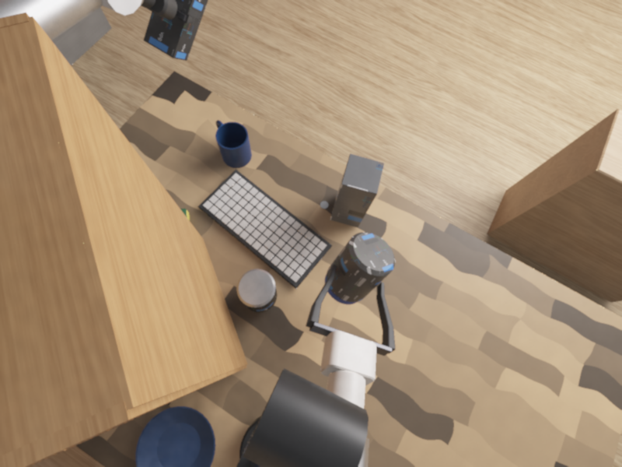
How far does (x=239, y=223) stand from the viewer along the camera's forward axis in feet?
2.624

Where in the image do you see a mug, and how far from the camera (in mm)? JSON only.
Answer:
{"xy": [233, 139], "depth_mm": 867}

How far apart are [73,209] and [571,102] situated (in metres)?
2.296

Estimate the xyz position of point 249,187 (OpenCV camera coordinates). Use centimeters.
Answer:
(-14.6, -11.1, 83.1)

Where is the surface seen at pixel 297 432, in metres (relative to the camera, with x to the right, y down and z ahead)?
(-0.013, 0.193, 0.337)

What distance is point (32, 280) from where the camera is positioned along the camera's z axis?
20.4cm

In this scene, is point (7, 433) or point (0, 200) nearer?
point (7, 433)

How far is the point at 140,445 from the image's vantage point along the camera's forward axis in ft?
2.122

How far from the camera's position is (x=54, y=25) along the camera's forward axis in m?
0.539

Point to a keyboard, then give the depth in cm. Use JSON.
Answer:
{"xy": [265, 228], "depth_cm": 80.0}

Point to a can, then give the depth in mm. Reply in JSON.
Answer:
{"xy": [257, 290], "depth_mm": 662}

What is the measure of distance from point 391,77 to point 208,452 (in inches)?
69.79

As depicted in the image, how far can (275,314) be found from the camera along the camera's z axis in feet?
2.485

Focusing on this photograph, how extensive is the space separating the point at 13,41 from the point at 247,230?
56.1cm

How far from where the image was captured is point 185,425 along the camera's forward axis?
26.60 inches

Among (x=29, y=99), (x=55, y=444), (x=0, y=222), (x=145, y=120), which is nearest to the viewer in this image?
(x=55, y=444)

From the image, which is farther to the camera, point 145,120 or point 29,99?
point 145,120

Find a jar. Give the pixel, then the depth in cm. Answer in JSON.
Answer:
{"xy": [360, 268], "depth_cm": 56.0}

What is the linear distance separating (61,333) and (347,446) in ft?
0.890

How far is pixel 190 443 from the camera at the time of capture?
667 mm

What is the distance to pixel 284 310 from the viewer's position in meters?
0.761
